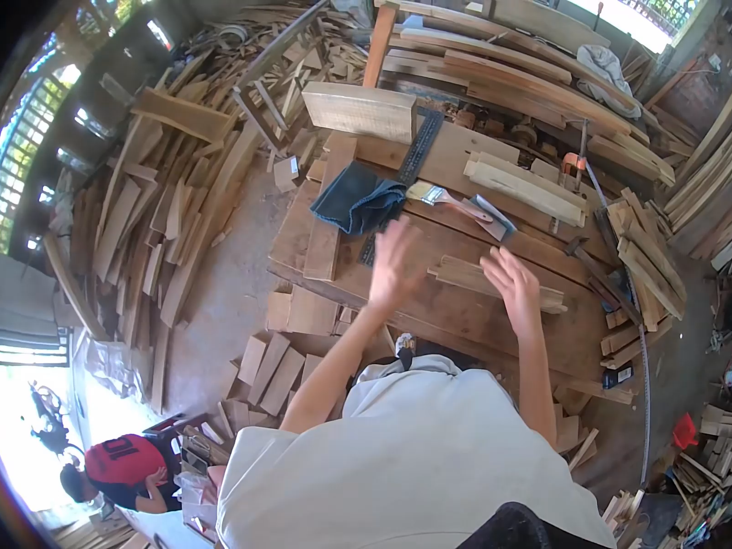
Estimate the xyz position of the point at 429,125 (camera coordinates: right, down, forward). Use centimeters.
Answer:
(15.2, -37.5, 62.3)

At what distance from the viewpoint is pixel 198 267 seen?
159.8cm

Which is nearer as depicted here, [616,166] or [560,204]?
[560,204]

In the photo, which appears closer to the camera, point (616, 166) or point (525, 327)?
point (525, 327)

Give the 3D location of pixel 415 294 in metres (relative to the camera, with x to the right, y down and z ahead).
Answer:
(0.099, 0.040, 0.561)

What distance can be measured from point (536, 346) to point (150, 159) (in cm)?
244.0

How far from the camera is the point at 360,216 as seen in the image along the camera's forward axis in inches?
22.07

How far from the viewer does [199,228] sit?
1598mm

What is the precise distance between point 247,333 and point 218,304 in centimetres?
30.0

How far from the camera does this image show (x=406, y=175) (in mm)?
604

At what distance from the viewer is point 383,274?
1.610ft

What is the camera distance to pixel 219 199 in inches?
64.51

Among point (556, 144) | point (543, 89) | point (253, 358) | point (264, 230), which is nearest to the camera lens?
point (543, 89)

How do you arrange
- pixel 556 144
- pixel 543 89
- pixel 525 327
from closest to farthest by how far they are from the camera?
pixel 525 327 → pixel 543 89 → pixel 556 144

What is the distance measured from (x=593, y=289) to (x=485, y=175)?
0.37 meters

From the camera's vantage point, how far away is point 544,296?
48.1cm

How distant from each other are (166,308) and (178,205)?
0.69m

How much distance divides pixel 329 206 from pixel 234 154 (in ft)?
5.12

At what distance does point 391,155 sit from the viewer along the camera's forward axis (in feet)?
2.05

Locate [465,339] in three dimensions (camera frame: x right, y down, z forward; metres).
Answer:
(0.201, 0.134, 0.537)

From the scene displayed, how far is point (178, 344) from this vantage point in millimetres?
1586

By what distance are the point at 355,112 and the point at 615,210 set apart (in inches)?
26.44
